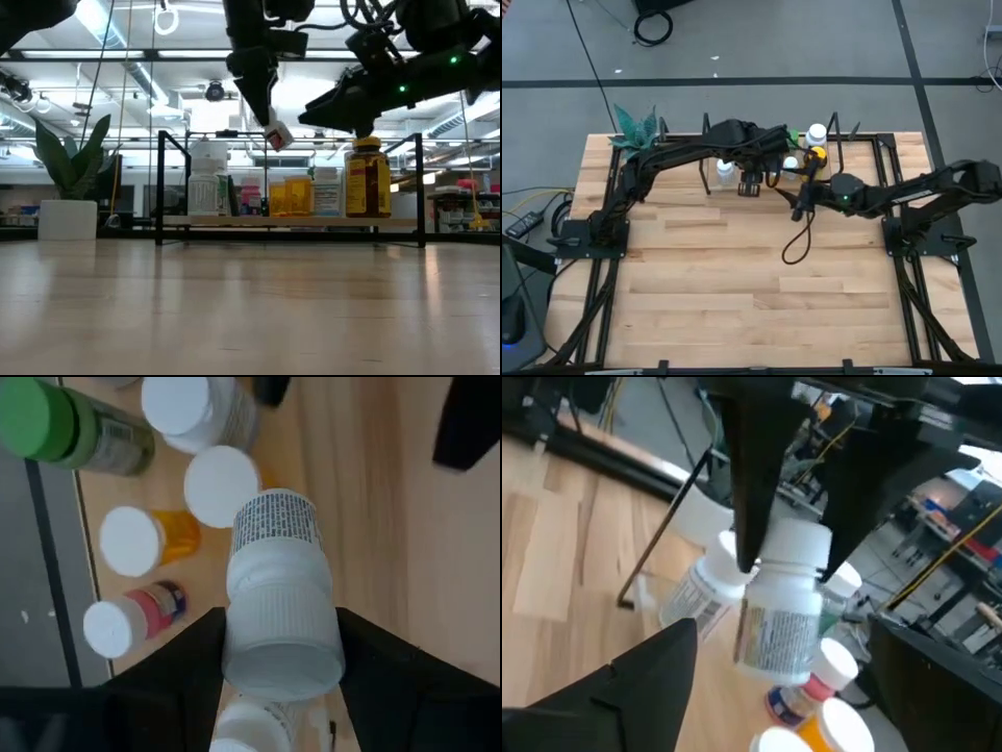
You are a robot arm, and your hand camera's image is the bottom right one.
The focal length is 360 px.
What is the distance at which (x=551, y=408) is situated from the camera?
507mm

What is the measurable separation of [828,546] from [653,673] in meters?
0.10

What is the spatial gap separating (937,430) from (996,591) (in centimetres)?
297.5

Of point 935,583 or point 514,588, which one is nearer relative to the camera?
point 514,588

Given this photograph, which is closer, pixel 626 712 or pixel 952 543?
pixel 626 712

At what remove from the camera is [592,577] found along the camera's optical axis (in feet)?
1.20

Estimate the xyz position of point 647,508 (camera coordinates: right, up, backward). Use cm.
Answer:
(-15.8, 8.5, -54.5)

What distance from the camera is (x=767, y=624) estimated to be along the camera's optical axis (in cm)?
14.4

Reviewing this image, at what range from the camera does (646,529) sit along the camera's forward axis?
49.6 cm

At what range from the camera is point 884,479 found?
0.14m

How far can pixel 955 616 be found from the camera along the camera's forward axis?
2.71 meters

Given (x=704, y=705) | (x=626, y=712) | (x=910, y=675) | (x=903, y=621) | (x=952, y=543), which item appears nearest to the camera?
(x=626, y=712)

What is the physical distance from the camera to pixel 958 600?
8.793ft

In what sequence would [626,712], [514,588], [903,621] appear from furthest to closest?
[903,621] → [514,588] → [626,712]

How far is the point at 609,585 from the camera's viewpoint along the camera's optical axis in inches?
14.57

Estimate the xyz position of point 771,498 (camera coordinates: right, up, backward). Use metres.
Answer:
(0.008, 0.025, -0.138)

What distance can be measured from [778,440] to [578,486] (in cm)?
43.5

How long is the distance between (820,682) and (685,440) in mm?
3262

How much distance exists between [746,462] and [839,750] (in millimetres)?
185

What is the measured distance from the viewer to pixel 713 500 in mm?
533

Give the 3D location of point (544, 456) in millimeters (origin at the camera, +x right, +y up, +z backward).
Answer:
(-279, 146, -482)

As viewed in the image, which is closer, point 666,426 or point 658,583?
point 658,583

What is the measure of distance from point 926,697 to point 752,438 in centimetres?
9.2
